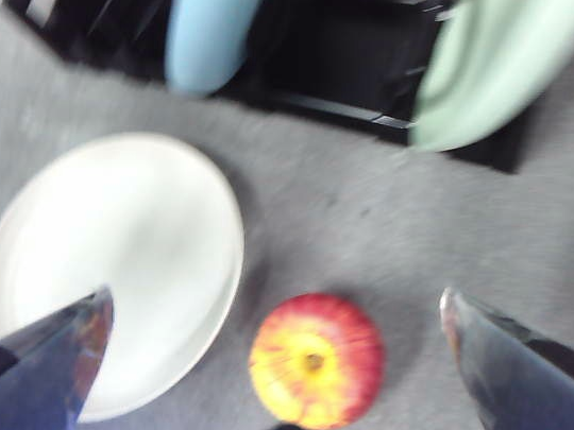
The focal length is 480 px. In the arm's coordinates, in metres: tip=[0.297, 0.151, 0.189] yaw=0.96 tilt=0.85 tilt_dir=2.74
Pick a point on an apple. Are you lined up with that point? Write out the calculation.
Apple: at (317, 361)
Going straight down, the gripper lands at: (331, 363)
Gap right in the picture ≈ -0.007 m
Gap up in the picture ≈ 0.001 m
Picture right, in the arm's axes = (cos(yaw), sin(yaw)) = (cos(0.96), sin(0.96)) = (0.574, 0.819)
Picture up, in the arm's axes = (-sin(yaw), cos(yaw)) = (-0.819, 0.574)
Move = gap right * picture right + gap up * picture up = -0.007 * (0.574, 0.819) + 0.001 * (-0.819, 0.574) = (-0.005, -0.005) m
Goal = tip + move = (0.297, 0.151) + (-0.005, -0.005) = (0.292, 0.146) m
Distance to move = sqrt((-0.005)^2 + (-0.005)^2) = 0.007 m
Lined up (within 0.02 m)? 0.007 < 0.02, so yes
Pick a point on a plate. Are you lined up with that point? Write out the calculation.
Plate: at (113, 262)
Going straight down, the gripper lands at: (331, 363)
Gap right in the picture ≈ -0.164 m
Gap up in the picture ≈ 0.083 m
Picture right, in the arm's axes = (cos(yaw), sin(yaw)) = (cos(0.96), sin(0.96)) = (0.574, 0.819)
Picture up, in the arm's axes = (-sin(yaw), cos(yaw)) = (-0.819, 0.574)
Move = gap right * picture right + gap up * picture up = -0.164 * (0.574, 0.819) + 0.083 * (-0.819, 0.574) = (-0.162, -0.087) m
Goal = tip + move = (0.297, 0.151) + (-0.162, -0.087) = (0.135, 0.064) m
Distance to move = sqrt((-0.162)^2 + (-0.087)^2) = 0.184 m
Lined up (within 0.02 m)? 0.184 >= 0.02, so no
